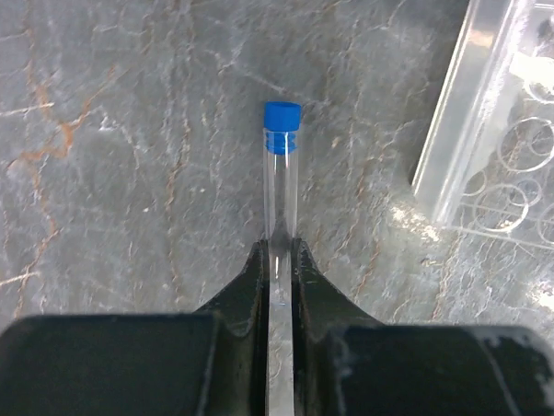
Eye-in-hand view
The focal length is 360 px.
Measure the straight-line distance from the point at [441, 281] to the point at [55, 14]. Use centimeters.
Approximately 18 cm
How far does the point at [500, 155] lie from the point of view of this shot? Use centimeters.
Approximately 13 cm
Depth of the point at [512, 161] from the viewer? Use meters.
Approximately 0.13 m
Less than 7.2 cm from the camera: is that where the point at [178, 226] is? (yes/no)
No
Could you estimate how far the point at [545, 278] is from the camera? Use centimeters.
Approximately 14 cm
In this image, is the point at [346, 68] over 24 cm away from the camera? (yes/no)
No
